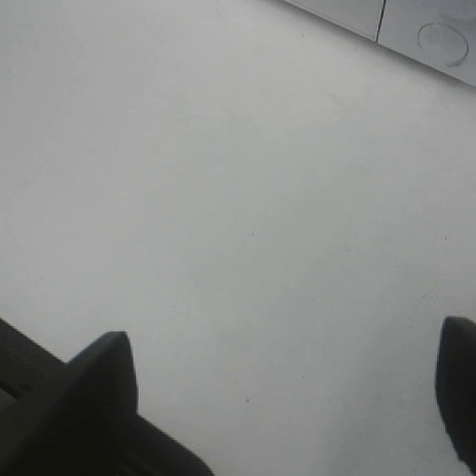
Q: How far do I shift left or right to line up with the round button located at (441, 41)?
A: Right by 11.6 centimetres
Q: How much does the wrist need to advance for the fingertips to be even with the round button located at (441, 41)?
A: 26.2 centimetres
